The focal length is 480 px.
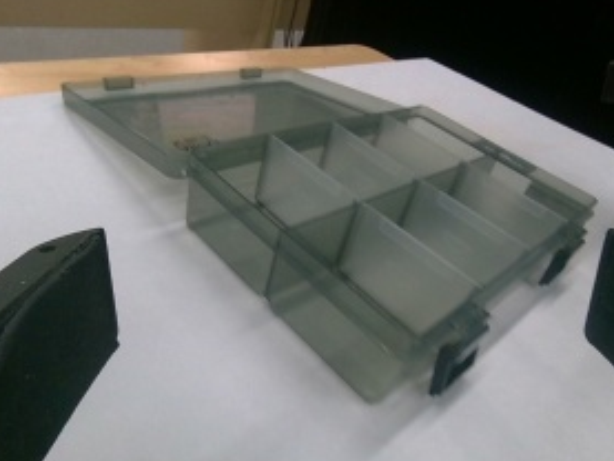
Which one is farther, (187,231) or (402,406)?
(187,231)

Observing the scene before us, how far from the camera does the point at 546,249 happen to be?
0.726 ft

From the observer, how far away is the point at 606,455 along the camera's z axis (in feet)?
0.609

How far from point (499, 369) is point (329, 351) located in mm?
80

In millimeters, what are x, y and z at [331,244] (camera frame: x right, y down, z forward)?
(11, 6, 215)

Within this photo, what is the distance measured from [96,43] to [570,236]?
66.27 inches

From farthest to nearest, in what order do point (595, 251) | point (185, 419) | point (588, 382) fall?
point (595, 251) → point (588, 382) → point (185, 419)

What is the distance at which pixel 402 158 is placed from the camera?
301 millimetres

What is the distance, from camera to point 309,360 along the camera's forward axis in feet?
0.617

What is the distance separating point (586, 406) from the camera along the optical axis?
0.670ft

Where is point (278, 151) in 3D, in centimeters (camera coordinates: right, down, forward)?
(-1.4, -3.9, 24.2)

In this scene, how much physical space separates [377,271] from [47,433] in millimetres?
162

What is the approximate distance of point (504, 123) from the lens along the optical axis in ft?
1.553

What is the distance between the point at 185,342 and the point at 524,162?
23.2 cm

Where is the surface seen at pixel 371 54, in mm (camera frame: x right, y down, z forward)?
(84, -230, 629)

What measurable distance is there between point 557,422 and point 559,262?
0.292 ft

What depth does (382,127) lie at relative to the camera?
306 millimetres

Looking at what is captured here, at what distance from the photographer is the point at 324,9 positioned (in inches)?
55.19

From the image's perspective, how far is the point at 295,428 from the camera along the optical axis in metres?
0.164

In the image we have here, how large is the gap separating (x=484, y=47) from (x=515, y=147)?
699mm

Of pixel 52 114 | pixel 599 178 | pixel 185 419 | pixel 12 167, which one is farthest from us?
pixel 599 178

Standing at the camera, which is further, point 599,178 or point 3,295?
point 599,178

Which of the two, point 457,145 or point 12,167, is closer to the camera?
point 12,167
